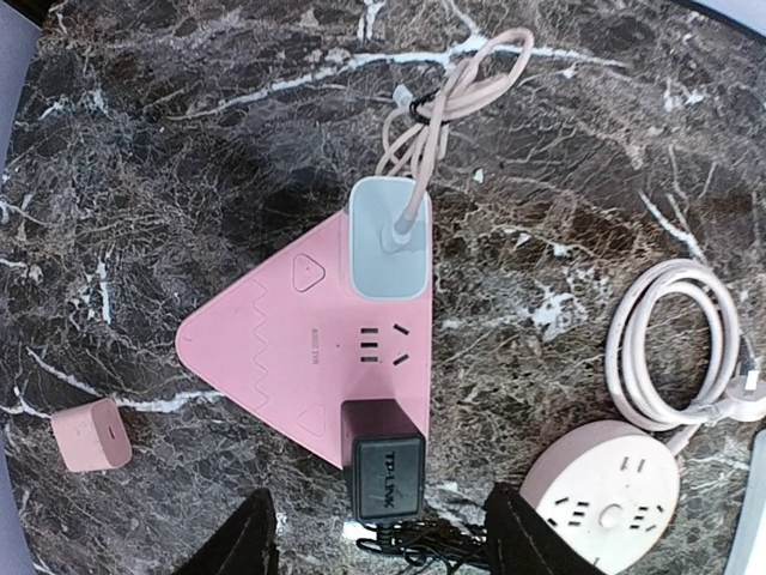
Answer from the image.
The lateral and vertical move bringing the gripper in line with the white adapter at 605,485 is 0.122 m to the right and 0.083 m down.
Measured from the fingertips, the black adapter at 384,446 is 0.039 m away.
